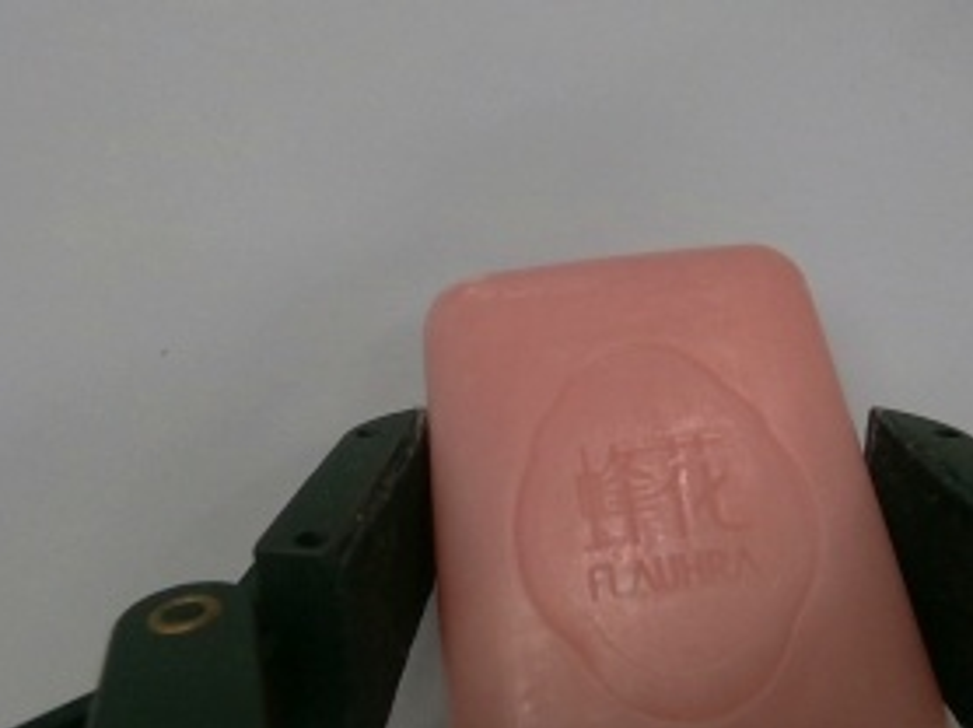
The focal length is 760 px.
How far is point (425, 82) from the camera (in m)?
0.154
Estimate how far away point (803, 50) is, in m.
0.155
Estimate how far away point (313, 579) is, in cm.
6.6
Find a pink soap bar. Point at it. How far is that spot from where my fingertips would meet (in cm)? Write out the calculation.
Where the fingertips would meet: at (632, 470), depth ≈ 11.4 cm
Pink soap bar: at (694, 694), depth ≈ 7.0 cm
Forward = object depth − fingertip depth = 7.0 − 11.4 = -4.4 cm
Right of the fingertips ≈ 0.2 cm
Down from the fingertips ≈ 1.8 cm
Total distance = √(forward² + right² + down²) = √((-4.4)² + 0.2² + 1.8²) = 4.8 cm
